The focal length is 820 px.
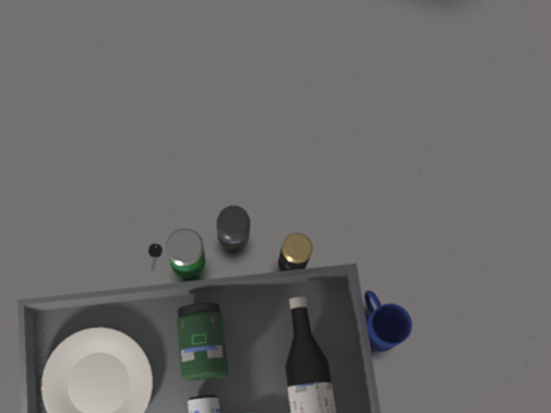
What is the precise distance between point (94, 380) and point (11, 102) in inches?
22.63

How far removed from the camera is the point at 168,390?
1462 millimetres

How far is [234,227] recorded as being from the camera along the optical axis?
144.4 centimetres

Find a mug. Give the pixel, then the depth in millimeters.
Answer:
(386, 324), 1514 millimeters

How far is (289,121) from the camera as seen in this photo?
161.8cm

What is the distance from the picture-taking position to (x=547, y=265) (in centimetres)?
156.4

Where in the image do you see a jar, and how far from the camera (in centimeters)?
(232, 227), 144.4 centimeters

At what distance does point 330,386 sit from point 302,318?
4.85 inches

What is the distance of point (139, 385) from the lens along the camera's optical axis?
57.08 inches

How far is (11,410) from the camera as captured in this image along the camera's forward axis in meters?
1.44

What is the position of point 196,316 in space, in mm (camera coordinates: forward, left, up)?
(1418, 136, -190)

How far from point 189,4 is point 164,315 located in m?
0.64

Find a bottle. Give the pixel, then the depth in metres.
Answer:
[310,389], 1.401 metres

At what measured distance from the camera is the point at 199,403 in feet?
4.62

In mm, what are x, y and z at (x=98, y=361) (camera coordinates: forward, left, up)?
(1465, 317, -278)

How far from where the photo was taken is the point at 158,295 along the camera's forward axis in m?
1.49
